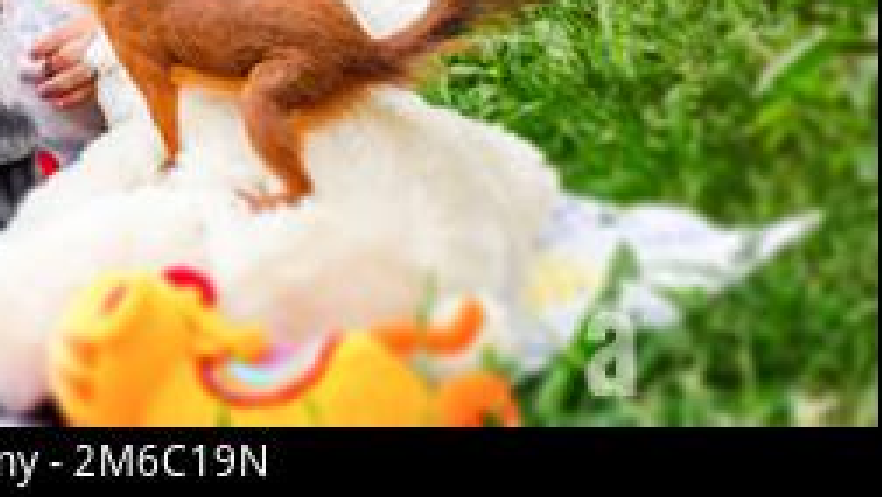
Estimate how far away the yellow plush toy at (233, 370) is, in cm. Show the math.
Edge pixels: (51, 382), (512, 384)
True size ≈ 24.0 cm
Apparent size = √((512 − 51)² + (384 − 382)²) = 461 px
Focal length ≈ 5550 px
Depth = focal length × true size ÷ apparent size = 5550 × 24.0 ÷ 461 = 288.9 cm
